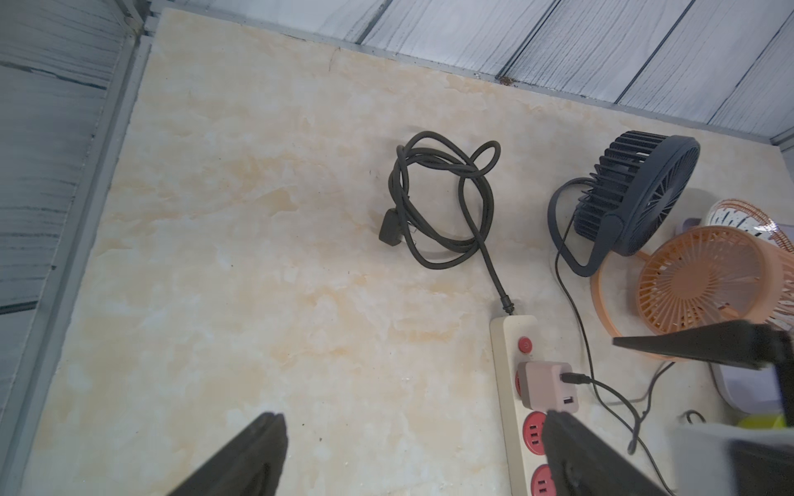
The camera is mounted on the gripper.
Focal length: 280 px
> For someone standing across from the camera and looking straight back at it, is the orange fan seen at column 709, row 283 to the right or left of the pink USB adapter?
left
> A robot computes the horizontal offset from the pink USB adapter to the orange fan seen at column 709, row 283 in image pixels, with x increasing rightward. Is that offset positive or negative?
positive
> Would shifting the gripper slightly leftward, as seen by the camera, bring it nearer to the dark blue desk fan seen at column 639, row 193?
no
